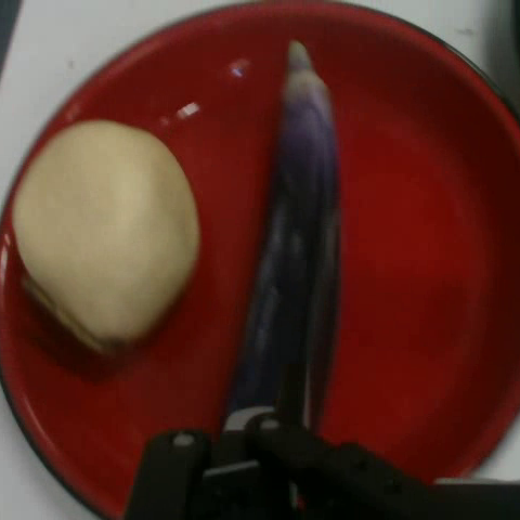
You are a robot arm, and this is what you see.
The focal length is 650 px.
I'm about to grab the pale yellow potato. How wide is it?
8.6cm.
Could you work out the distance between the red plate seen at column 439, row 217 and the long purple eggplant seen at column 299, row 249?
6.8cm.
